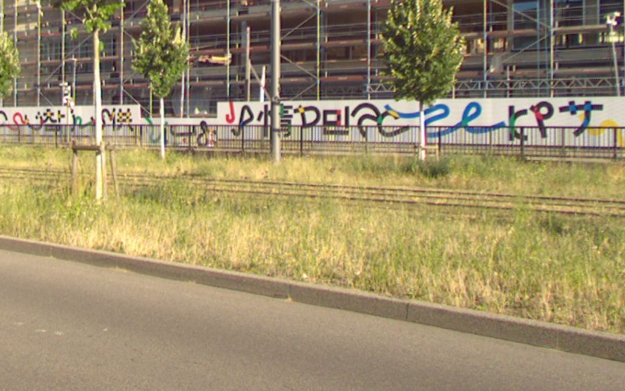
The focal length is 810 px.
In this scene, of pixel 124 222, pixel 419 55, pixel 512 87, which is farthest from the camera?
pixel 512 87

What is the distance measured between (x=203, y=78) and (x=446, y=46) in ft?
98.4

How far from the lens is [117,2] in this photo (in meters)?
12.7

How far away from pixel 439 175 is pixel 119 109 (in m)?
33.0

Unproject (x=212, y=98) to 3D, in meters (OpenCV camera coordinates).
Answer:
(-6.50, -6.09, 52.68)

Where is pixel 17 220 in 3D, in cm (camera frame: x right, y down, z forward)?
(-353, 32, 933)

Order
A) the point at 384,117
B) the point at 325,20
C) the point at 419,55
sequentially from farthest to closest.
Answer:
the point at 325,20
the point at 384,117
the point at 419,55

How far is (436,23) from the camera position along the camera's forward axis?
81.6 ft

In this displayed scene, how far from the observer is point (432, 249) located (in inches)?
356

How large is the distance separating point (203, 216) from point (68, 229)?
2.51 metres

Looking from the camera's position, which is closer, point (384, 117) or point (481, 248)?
point (481, 248)

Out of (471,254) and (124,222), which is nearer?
(471,254)

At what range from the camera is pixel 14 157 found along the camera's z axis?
3194 cm

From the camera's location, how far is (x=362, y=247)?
30.2 ft

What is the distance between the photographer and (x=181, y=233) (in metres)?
9.28

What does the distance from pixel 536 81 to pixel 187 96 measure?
67.5ft

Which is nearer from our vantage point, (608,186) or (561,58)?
(608,186)

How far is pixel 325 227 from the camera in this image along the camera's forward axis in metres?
11.0

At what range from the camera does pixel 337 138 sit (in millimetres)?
41687

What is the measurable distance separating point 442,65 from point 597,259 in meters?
16.9

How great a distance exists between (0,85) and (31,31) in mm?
28065

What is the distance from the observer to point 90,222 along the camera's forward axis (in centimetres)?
902

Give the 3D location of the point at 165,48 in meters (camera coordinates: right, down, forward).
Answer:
(-5.49, -5.37, 29.86)
